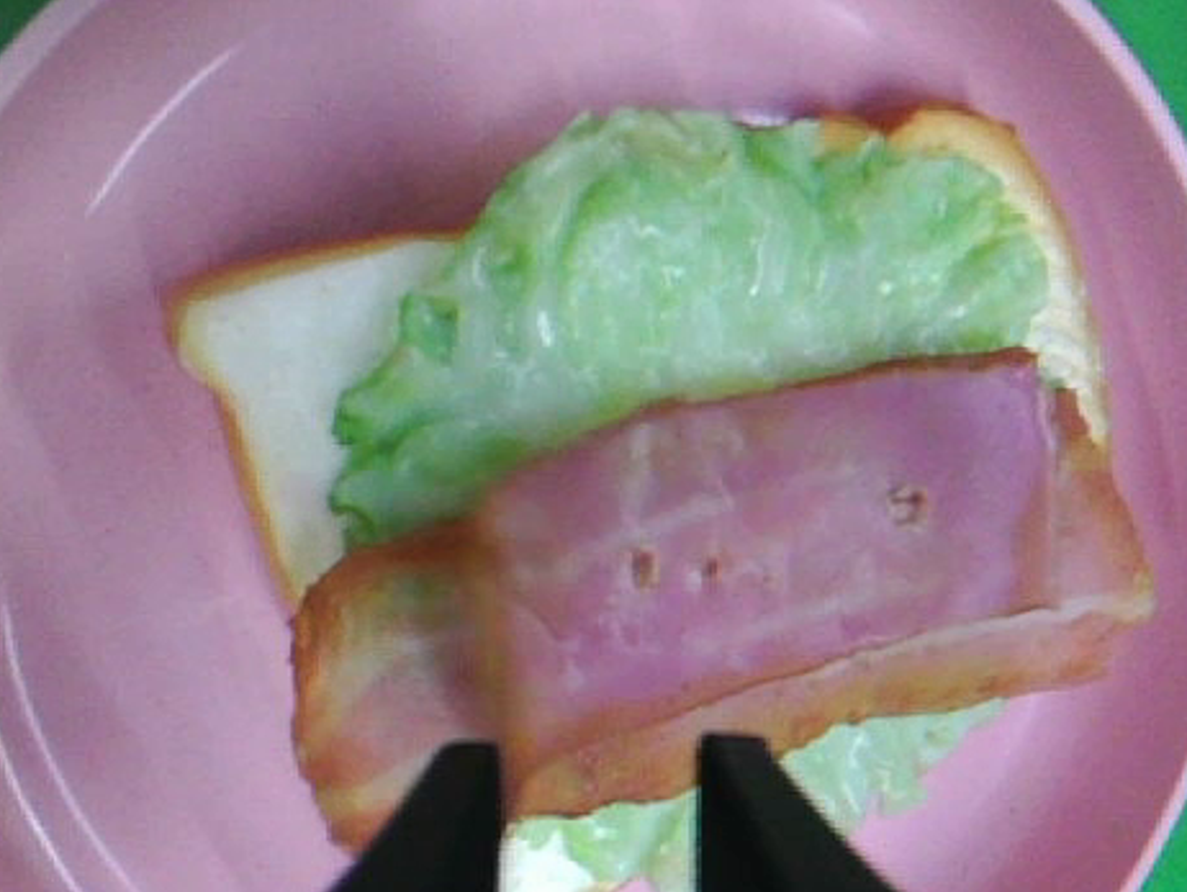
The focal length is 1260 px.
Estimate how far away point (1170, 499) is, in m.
0.217
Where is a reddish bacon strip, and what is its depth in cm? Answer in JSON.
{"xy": [892, 538], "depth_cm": 18.8}
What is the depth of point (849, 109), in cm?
20.1
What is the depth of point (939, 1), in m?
0.188
